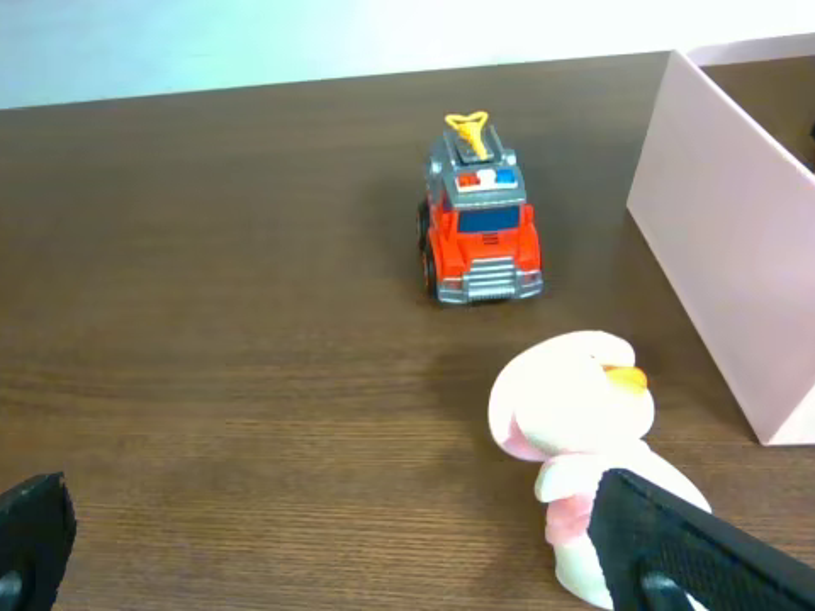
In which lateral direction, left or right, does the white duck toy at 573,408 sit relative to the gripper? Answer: right
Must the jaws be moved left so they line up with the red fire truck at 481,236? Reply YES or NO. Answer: NO
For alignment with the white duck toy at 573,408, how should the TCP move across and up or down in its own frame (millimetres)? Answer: right 92 millimetres, down 56 millimetres
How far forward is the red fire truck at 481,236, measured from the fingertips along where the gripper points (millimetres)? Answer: 208 millimetres
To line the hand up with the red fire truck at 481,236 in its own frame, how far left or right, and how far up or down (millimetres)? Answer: right 77 millimetres, down 23 millimetres
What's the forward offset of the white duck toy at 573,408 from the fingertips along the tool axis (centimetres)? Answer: 10.3 centimetres
